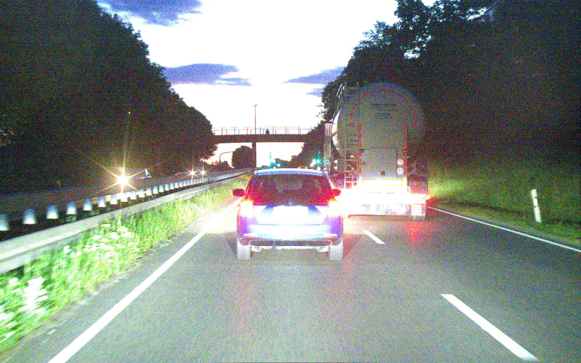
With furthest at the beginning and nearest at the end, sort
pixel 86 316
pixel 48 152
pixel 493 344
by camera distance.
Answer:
pixel 48 152, pixel 86 316, pixel 493 344

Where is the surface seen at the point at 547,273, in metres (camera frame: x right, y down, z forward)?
(3.73, 1.37, 14.92)

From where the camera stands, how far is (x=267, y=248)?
49.1ft

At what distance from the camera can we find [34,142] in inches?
2826

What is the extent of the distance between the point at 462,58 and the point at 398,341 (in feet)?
174

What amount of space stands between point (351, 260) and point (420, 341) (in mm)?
6398

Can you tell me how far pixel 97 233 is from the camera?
1403 cm

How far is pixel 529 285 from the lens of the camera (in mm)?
13492

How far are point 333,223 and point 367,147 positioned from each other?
12773 millimetres

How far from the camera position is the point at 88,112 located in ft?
246

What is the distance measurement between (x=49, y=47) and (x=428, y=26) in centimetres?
2297

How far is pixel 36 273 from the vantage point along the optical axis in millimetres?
11169

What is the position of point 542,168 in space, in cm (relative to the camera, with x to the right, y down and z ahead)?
(1076, -41, 4399)

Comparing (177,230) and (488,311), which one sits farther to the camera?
(177,230)

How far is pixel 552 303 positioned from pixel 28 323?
5.86 meters

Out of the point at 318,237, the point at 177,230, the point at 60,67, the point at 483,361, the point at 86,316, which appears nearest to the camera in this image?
the point at 483,361

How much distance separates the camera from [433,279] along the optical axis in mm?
13977

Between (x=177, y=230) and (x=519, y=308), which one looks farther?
(x=177, y=230)

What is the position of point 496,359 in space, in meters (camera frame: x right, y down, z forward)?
(1.64, 1.43, 8.19)

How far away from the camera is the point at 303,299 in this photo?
1178 cm

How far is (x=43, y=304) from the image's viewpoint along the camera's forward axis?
9.21 m

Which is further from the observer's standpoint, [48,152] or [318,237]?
[48,152]

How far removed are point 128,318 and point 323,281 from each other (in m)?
4.09
